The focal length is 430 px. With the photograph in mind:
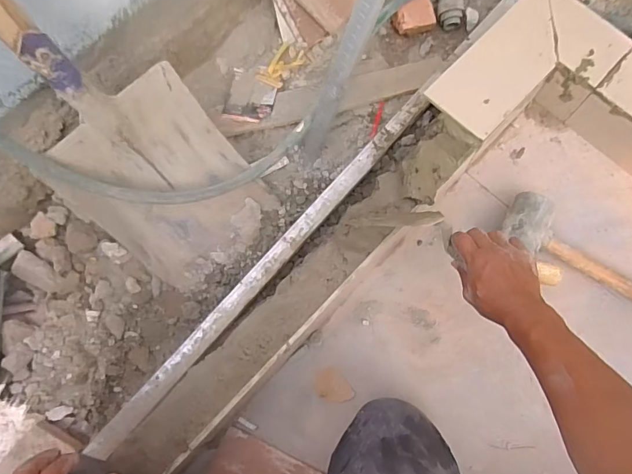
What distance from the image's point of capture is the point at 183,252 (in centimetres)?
75.8

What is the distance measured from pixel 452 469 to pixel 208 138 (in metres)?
0.589

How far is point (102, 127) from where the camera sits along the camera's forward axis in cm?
61.1

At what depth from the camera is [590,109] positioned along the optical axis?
685 mm

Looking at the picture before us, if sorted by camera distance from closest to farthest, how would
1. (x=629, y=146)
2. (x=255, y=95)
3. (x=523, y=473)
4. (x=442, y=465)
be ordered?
(x=442, y=465)
(x=523, y=473)
(x=629, y=146)
(x=255, y=95)

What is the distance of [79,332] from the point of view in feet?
2.418

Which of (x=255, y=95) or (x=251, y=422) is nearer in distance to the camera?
(x=251, y=422)

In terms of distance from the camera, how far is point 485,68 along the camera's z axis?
680 mm

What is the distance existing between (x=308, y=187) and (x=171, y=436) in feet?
1.515

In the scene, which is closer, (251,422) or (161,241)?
(251,422)

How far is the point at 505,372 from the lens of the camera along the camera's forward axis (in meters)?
0.631

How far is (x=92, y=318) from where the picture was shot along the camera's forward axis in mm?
743

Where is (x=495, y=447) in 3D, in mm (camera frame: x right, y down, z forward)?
(270, 318, 615)

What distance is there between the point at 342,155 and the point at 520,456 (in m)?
0.585

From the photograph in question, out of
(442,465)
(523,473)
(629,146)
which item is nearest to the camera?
(442,465)

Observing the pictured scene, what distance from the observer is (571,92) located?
69.2cm

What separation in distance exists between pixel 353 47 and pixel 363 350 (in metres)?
0.437

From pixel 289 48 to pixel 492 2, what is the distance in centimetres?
42.3

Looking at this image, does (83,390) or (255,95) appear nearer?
(83,390)

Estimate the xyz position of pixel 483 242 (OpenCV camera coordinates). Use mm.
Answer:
(200, 7, 501)

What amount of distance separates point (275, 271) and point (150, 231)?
21.3 centimetres

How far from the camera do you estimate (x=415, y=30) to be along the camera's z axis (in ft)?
2.858

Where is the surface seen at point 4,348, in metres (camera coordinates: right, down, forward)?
(-0.485, 0.177, 0.706)
